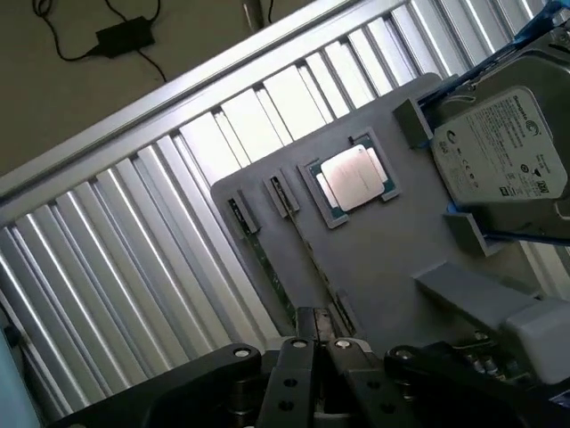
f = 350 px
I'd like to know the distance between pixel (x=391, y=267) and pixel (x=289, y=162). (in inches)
4.7 in
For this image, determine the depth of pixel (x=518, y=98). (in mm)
167 mm
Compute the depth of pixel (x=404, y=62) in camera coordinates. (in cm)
28.8 cm
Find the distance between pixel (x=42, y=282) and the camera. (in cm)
30.3 cm
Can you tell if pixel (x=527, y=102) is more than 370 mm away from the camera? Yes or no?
no
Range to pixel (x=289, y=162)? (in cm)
28.5 cm
